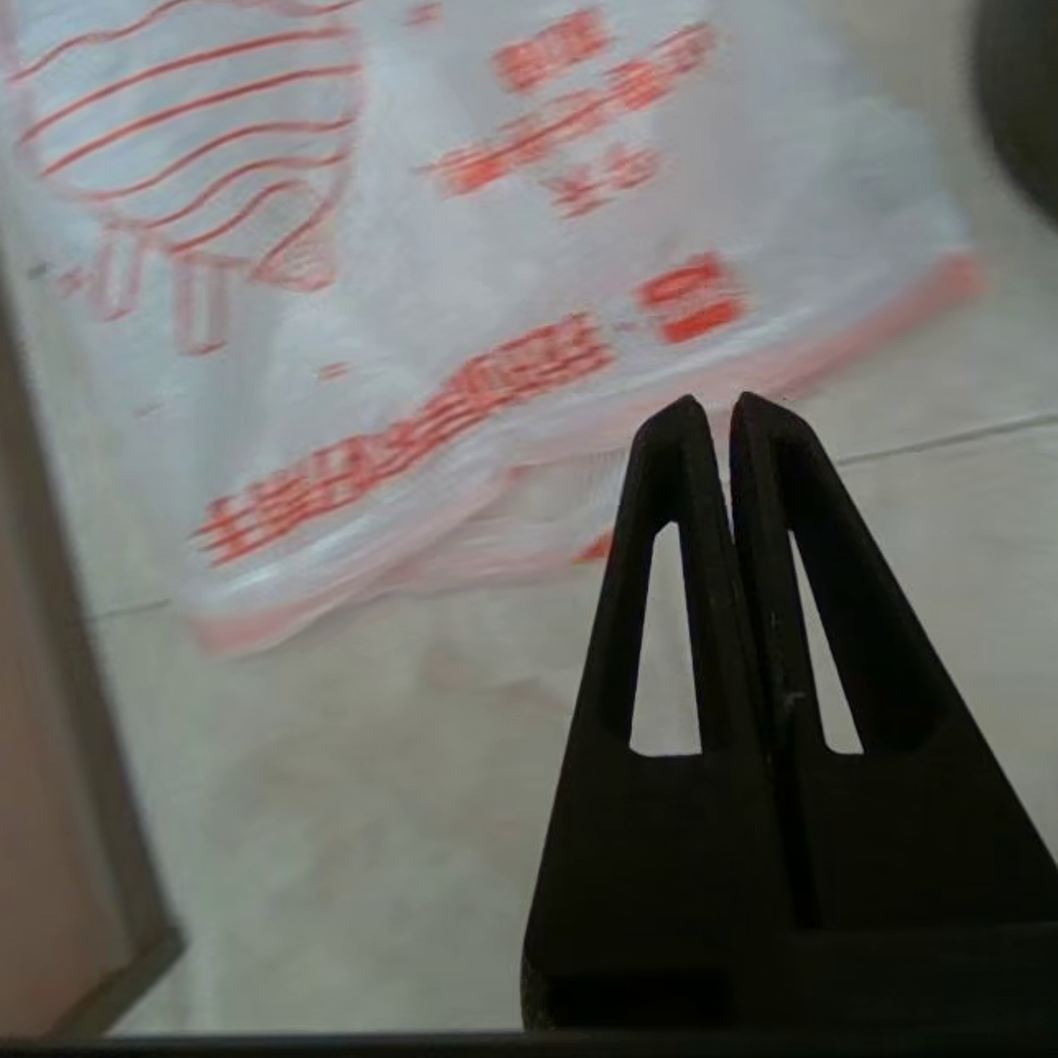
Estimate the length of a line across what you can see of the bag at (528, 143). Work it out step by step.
True size: about 33.7 cm
Edges: (52, 272), (843, 58)
Size in pixels = sqrt((843 - 52)^2 + (272 - 58)^2) = 819 px
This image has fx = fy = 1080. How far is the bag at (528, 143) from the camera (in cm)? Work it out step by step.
Depth = focal length * true size / size in pixels = 1080 * 33.7 / 819 = 44.4 cm
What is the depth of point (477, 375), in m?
0.476
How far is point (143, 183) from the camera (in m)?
0.433
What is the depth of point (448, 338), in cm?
48.4
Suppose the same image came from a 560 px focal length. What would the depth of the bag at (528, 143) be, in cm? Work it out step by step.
Depth = focal length * true size / size in pixels = 560 * 33.7 / 819 = 23.0 cm
